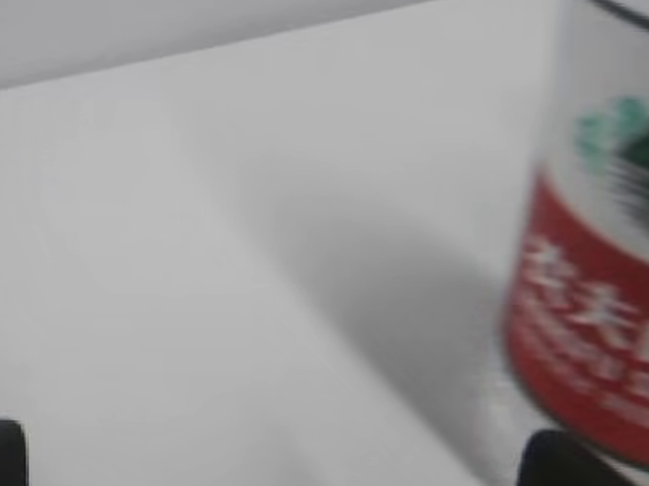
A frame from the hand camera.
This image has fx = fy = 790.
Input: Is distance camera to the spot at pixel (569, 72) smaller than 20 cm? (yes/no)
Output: yes
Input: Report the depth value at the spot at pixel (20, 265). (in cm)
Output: Its depth is about 25.2 cm.
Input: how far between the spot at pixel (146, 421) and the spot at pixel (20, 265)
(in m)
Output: ~0.083 m
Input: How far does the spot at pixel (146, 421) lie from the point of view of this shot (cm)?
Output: Maybe 20.2 cm.
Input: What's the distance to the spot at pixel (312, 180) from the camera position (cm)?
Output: It's roughly 30.3 cm from the lens.
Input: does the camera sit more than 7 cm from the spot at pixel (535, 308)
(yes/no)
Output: yes
